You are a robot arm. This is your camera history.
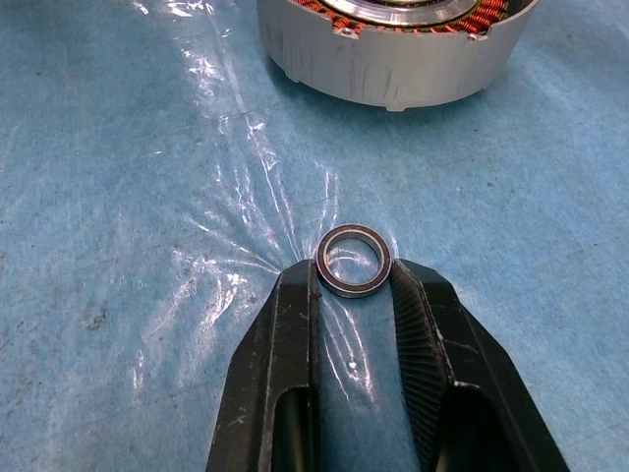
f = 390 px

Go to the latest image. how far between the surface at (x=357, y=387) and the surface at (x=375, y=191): Around 57 mm.
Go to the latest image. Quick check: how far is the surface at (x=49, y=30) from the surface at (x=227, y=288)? Around 130 mm.
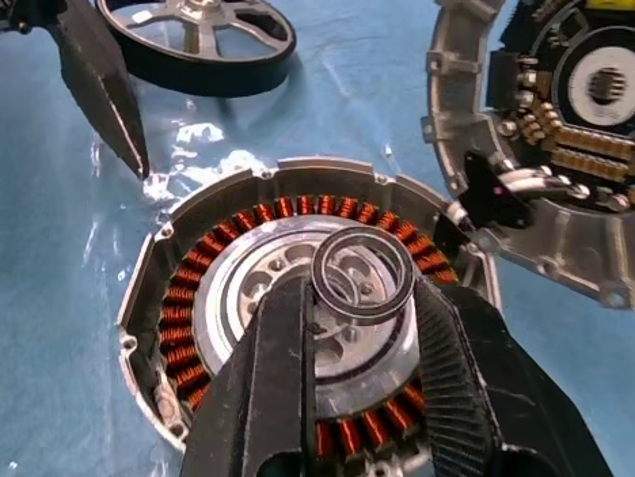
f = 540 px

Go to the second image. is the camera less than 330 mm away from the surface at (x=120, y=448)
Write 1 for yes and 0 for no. 1
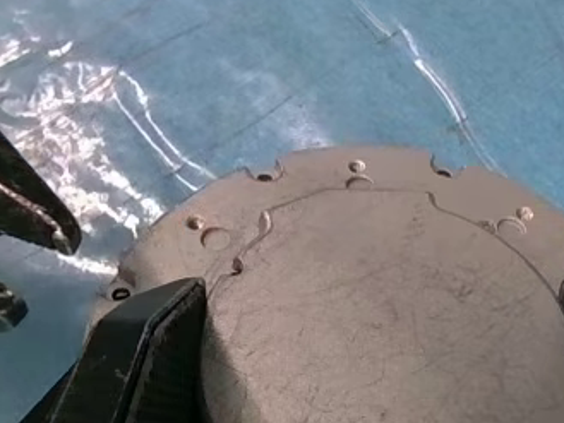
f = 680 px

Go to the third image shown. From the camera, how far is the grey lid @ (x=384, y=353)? Around 91 mm.
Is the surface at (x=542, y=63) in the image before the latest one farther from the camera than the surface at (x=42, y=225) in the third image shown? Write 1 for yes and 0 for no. 1
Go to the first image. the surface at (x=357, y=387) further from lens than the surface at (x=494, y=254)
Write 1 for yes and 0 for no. 0
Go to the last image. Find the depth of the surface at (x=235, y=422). Around 86 mm.
